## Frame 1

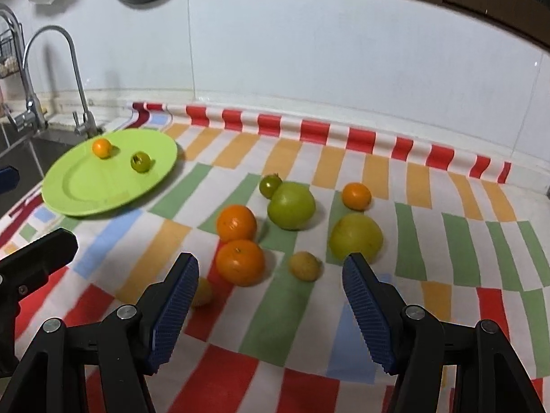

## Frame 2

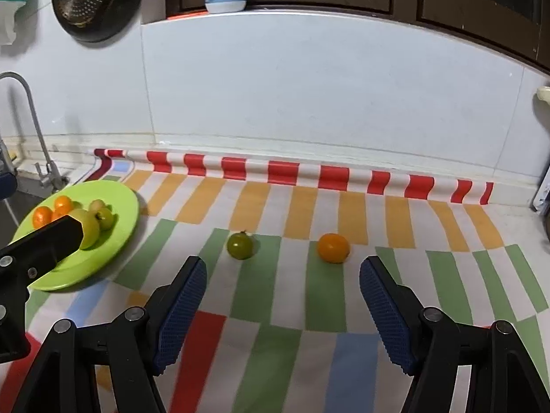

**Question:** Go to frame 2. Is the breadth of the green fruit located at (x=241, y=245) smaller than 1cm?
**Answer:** No

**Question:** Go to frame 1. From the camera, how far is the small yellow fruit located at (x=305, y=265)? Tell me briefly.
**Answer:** About 23cm.

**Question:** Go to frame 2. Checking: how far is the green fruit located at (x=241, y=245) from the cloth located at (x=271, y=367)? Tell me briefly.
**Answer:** 13cm

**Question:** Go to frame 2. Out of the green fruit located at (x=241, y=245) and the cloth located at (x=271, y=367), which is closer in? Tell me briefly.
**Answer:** The cloth is closer to the camera.

